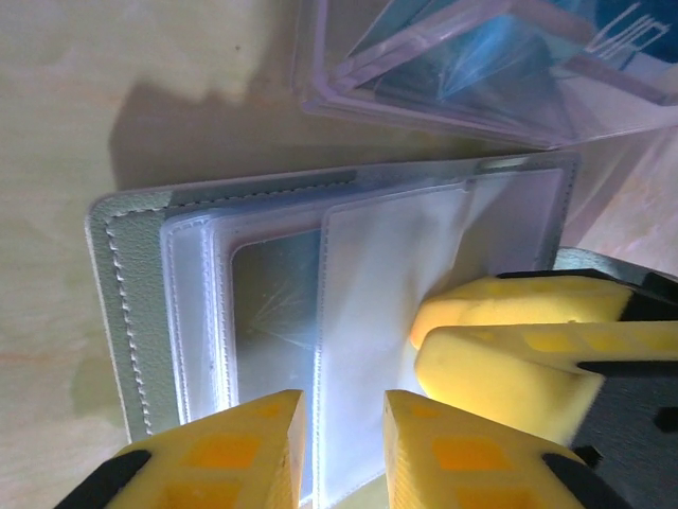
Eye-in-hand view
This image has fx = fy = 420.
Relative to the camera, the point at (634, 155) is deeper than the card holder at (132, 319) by 10.4 cm.
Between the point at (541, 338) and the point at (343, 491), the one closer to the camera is the point at (541, 338).
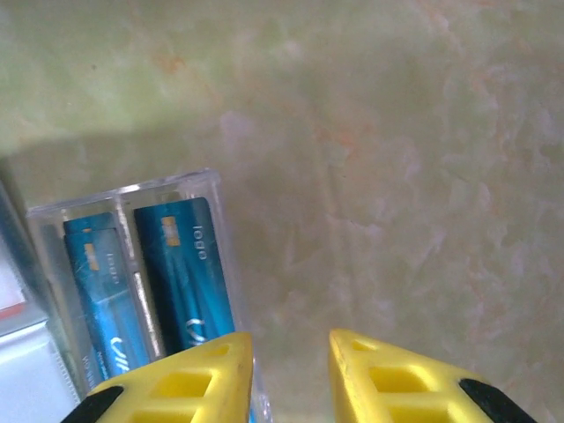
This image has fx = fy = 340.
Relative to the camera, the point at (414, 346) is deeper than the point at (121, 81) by 2.6 cm.
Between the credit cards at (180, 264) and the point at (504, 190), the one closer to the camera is the credit cards at (180, 264).
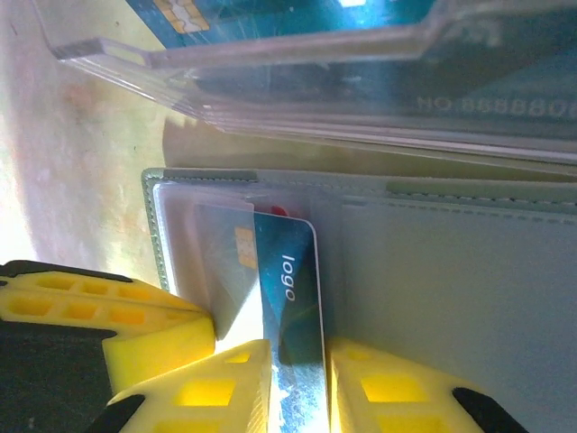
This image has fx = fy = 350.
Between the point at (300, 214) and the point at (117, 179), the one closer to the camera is the point at (300, 214).
